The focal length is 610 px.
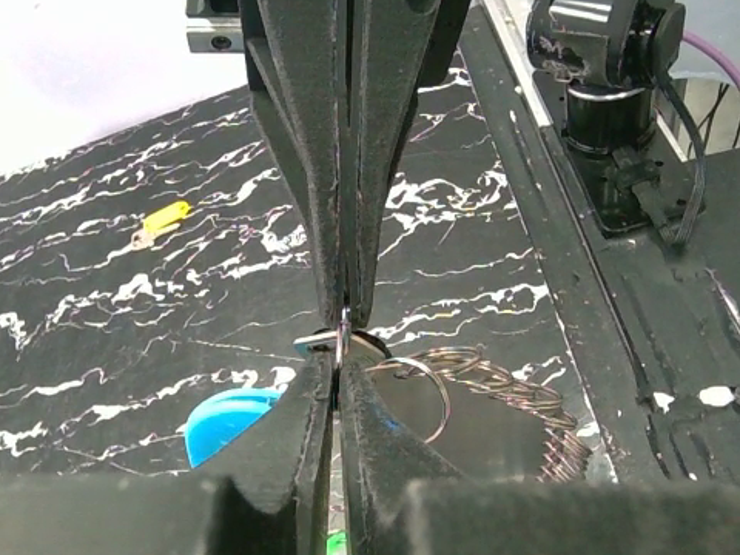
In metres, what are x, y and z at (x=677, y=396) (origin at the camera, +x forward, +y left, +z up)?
(0.366, -0.185, -0.072)

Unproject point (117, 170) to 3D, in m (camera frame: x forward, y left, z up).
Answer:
(0.675, 0.286, 0.121)

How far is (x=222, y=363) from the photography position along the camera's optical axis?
474 millimetres

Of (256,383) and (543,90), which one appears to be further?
(543,90)

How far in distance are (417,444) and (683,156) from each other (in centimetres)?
45.4

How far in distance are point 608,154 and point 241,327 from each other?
12.51 inches

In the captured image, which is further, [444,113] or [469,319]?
[444,113]

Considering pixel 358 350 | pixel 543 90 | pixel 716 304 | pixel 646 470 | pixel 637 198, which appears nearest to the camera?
pixel 358 350

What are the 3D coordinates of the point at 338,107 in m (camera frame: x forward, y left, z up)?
(0.133, 0.007, 0.037)

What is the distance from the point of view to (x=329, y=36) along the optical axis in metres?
0.13

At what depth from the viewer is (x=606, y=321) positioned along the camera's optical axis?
0.41 metres

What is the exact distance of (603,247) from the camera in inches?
17.35

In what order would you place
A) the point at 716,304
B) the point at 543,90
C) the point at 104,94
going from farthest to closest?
the point at 104,94 > the point at 543,90 > the point at 716,304

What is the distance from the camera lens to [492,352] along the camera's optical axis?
16.28 inches

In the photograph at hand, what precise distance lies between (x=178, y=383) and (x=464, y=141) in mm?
319

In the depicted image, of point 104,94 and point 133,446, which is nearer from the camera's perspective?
point 133,446

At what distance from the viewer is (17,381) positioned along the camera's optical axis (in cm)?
52.8

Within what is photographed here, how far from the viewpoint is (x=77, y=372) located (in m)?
0.51

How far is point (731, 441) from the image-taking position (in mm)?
343

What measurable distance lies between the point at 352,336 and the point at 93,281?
1.657 ft

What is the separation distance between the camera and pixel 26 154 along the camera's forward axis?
77.1 cm

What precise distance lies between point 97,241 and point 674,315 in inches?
20.73
